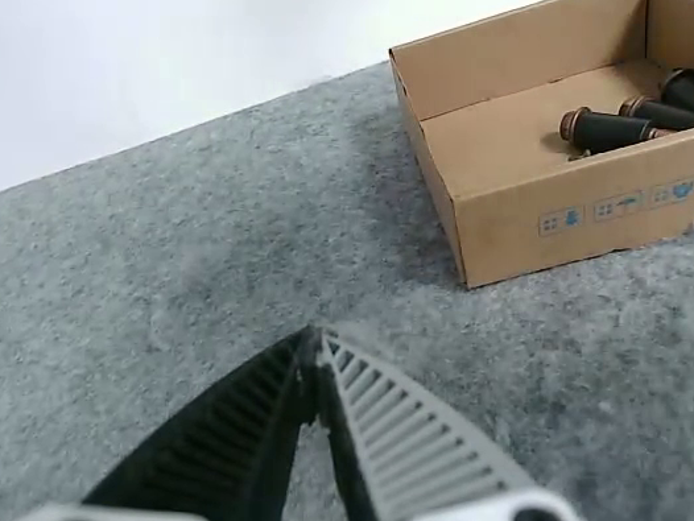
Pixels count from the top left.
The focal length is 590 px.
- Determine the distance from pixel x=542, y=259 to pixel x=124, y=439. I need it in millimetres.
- about 190 millimetres
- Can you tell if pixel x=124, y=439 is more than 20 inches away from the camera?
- no
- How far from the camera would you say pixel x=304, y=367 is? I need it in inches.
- about 4.7 inches
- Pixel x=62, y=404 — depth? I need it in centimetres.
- about 27.5 centimetres
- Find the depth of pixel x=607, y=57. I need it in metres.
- about 0.346 metres
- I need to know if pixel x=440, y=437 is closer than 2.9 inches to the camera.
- no
